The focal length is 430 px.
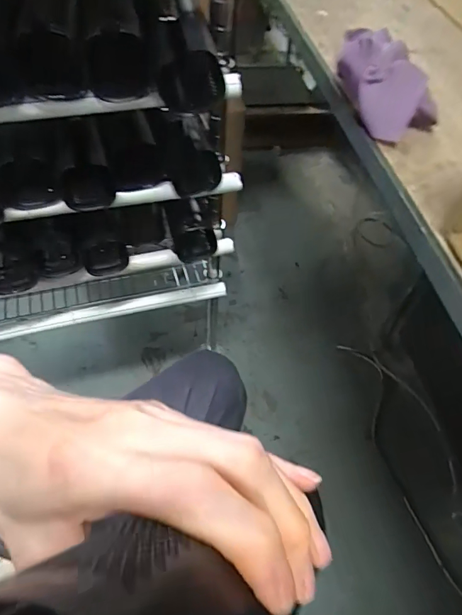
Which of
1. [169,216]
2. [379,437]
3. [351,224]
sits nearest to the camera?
[169,216]

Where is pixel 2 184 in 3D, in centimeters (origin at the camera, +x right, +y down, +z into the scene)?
(-27.4, -14.8, 51.4)

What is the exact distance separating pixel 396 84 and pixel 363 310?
77.1 centimetres

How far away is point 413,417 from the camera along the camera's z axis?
1.00m

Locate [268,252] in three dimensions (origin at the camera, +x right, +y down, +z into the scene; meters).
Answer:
(0.141, -0.207, 1.606)

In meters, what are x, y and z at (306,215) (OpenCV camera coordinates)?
(0.286, -0.348, 1.614)

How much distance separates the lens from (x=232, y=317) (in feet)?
3.83

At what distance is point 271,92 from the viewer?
147.0 centimetres

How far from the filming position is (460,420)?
95.3 centimetres

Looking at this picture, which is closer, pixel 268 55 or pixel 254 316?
pixel 254 316

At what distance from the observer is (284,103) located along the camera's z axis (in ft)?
4.93

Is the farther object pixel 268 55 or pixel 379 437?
pixel 268 55

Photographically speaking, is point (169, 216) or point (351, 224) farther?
point (351, 224)

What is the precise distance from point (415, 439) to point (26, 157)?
95.7cm

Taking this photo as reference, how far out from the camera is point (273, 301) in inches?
47.40

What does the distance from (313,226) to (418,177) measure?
1139 mm

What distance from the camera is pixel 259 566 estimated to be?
12.8 cm

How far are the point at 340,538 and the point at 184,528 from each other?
991 mm

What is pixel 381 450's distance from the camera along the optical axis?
1.02 m

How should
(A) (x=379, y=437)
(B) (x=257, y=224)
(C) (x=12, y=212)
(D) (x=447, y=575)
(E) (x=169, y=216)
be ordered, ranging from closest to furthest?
1. (C) (x=12, y=212)
2. (E) (x=169, y=216)
3. (D) (x=447, y=575)
4. (A) (x=379, y=437)
5. (B) (x=257, y=224)

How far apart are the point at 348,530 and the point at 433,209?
2.752ft

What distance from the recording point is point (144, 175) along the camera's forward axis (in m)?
0.57

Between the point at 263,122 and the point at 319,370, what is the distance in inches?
36.27
